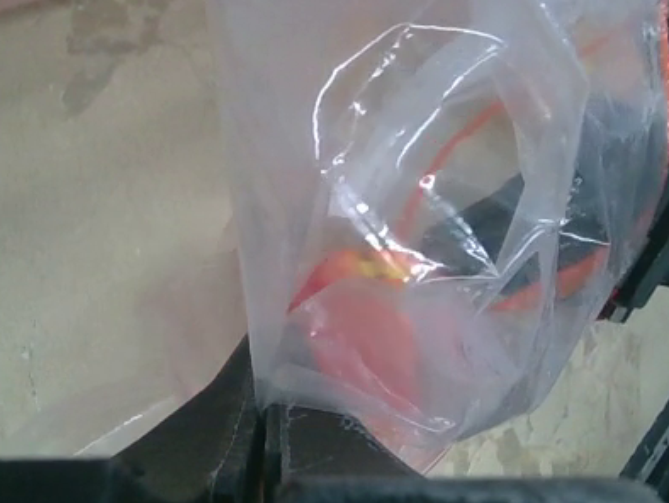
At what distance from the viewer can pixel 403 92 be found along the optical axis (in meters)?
0.198

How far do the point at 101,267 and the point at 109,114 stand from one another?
0.070 m

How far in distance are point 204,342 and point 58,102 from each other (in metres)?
0.124

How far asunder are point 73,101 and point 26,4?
4.4 cm

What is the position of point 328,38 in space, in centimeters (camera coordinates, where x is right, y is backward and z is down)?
(-0.2, -18.7, -6.1)

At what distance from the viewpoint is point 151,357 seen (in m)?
0.285

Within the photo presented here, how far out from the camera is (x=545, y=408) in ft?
1.505

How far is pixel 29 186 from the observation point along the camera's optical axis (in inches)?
10.42

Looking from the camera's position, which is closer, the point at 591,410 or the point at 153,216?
the point at 153,216

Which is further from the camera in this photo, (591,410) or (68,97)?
(591,410)

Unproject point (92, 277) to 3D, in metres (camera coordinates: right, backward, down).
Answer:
(-0.102, -0.275, 0.011)

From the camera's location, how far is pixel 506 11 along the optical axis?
0.728 ft

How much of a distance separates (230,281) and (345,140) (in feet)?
0.489

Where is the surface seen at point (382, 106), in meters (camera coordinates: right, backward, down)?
(0.014, -0.194, -0.043)

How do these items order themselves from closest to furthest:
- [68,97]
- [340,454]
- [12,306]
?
1. [340,454]
2. [12,306]
3. [68,97]

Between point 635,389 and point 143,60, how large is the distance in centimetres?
45.2

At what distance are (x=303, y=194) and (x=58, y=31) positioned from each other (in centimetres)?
17.5

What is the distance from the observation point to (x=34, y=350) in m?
0.255

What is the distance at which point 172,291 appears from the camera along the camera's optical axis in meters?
0.297

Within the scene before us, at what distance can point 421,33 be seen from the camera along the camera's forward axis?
202mm

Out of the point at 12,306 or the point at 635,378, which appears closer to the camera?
the point at 12,306

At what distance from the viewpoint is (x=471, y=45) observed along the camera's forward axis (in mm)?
213

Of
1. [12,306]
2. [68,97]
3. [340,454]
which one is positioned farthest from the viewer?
[68,97]
